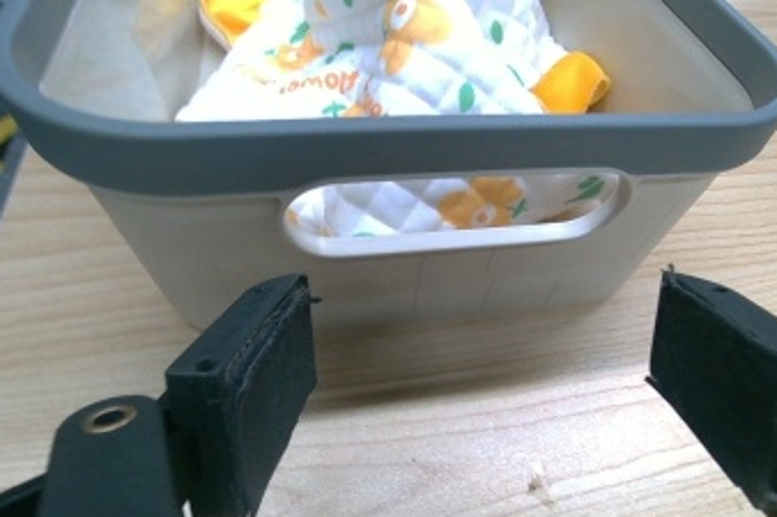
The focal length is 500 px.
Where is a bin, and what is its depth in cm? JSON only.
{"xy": [97, 63], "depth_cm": 14.0}
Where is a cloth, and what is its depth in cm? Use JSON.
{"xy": [332, 58], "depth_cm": 19.0}
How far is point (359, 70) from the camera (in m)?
0.175
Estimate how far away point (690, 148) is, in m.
0.117
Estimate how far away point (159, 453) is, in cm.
5.6
